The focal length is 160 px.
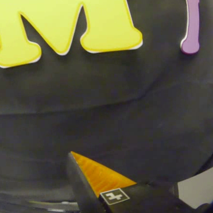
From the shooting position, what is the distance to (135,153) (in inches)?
26.69

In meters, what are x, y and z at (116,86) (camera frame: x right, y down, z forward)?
(0.028, -0.062, 0.428)

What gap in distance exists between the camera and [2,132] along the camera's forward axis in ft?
1.442

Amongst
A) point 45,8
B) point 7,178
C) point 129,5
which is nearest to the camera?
point 45,8

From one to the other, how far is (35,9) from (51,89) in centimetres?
23.2

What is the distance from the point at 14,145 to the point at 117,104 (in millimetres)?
403

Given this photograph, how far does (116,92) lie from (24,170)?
568mm

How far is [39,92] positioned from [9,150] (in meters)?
0.339

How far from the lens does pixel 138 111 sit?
20.36 inches

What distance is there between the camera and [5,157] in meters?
0.524

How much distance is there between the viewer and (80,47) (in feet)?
1.089

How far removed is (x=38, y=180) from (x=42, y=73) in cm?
63.3

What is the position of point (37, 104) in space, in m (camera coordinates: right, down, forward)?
(-0.190, -0.005, 0.401)

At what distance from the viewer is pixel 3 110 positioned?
0.384 m

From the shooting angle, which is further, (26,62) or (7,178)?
(7,178)

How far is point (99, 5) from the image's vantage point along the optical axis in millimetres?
280

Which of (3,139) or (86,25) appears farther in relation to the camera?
(3,139)

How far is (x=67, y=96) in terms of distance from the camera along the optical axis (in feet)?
1.336

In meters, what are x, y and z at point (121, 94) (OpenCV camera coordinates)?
(0.046, -0.037, 0.453)

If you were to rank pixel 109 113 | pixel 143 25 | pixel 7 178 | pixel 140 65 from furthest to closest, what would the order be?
pixel 7 178, pixel 109 113, pixel 140 65, pixel 143 25

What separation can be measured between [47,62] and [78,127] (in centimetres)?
26.1

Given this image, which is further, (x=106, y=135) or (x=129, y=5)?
(x=106, y=135)

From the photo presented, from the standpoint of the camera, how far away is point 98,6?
0.279m
